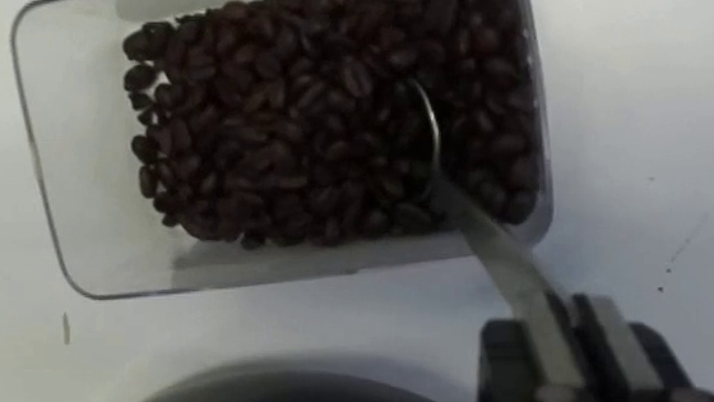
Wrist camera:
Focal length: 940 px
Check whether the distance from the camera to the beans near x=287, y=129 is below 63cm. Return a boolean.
true
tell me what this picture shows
a gripper holds a metal utensil dipped into a clear container of dark brown beans on a white surface, with part of a dark rounded object at the bottom edge.
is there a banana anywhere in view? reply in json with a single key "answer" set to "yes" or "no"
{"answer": "no"}
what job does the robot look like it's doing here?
it seems to be scooping up some of the dark beans with a metal utensil.
